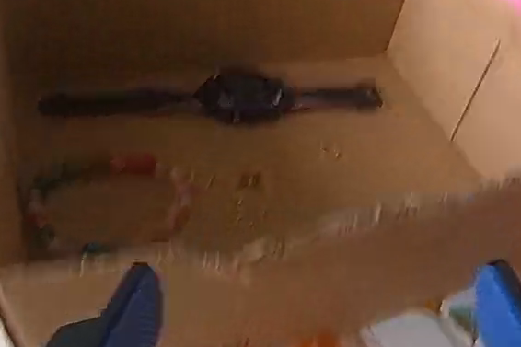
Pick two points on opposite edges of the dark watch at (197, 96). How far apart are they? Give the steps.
Real size ≈ 23.9 cm
Edge pixels: (44, 96), (381, 96)
Size in pixels = 381 − 44 = 337 px
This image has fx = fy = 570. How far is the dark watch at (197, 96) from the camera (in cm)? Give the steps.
Depth = focal length × real size / size in pixels = 570 × 23.9 / 337 = 40.4 cm
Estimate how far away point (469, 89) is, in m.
0.38
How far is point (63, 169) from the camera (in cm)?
30.6
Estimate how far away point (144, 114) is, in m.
0.36
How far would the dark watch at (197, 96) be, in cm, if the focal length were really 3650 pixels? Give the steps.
Depth = focal length × real size / size in pixels = 3650 × 23.9 / 337 = 258.9 cm
